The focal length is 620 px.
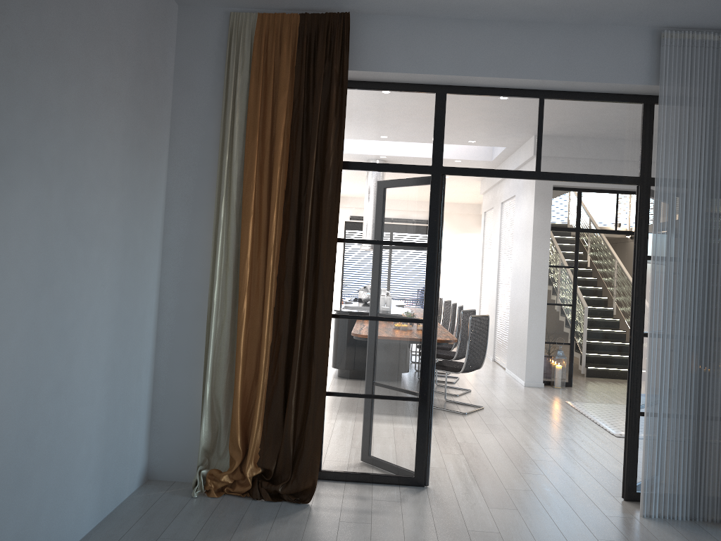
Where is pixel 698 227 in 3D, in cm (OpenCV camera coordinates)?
(211, -17, 390)

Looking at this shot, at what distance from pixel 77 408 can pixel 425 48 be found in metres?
2.91

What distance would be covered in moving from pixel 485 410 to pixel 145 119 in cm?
468

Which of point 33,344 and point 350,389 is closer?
point 33,344

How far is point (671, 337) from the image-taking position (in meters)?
3.90

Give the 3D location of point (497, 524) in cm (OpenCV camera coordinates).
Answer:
(79, 156, 361)

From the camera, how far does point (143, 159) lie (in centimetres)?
365

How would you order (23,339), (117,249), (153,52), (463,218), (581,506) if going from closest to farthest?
(23,339), (117,249), (153,52), (581,506), (463,218)

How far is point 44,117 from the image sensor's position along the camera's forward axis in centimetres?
256

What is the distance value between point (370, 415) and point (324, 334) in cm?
77

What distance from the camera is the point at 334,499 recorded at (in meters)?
3.84

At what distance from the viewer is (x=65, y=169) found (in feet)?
9.05

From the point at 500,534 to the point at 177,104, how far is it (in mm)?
3261

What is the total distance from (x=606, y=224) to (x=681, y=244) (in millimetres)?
4819

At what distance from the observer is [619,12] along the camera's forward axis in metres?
3.80

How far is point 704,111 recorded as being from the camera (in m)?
3.92

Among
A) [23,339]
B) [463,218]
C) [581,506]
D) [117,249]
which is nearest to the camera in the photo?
[23,339]

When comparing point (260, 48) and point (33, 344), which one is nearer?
point (33, 344)

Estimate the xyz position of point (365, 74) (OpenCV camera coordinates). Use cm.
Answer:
(3, -118, 410)

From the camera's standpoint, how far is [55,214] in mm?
2699

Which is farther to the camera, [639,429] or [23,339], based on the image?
[639,429]

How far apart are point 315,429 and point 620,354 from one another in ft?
24.2

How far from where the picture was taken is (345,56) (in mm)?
3916
